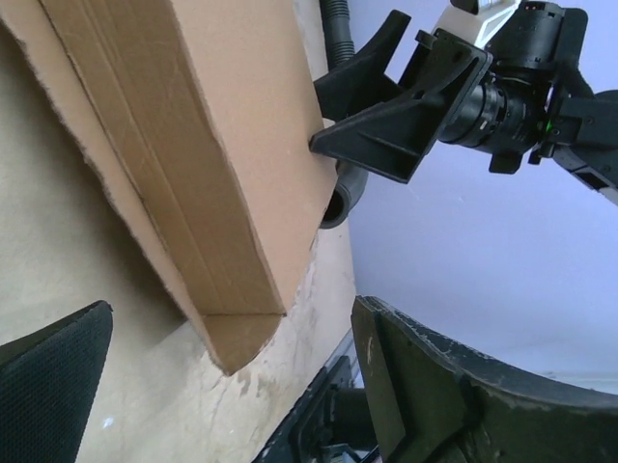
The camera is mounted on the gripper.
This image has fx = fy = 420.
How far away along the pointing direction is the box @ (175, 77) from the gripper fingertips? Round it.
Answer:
Around 0.09 metres
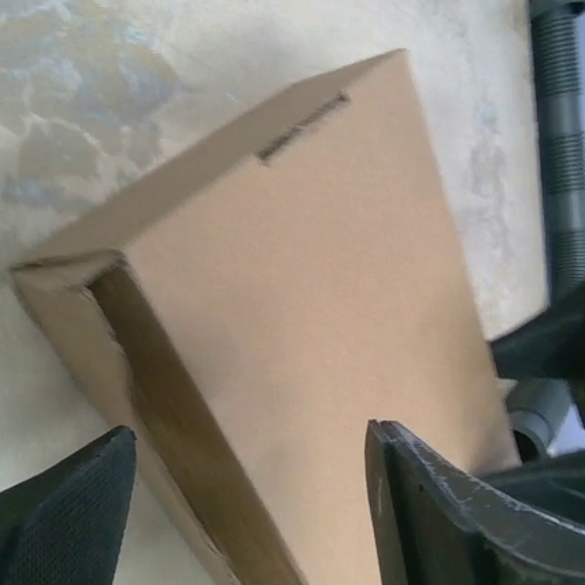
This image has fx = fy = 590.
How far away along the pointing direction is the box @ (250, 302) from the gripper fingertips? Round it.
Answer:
Around 0.05 metres
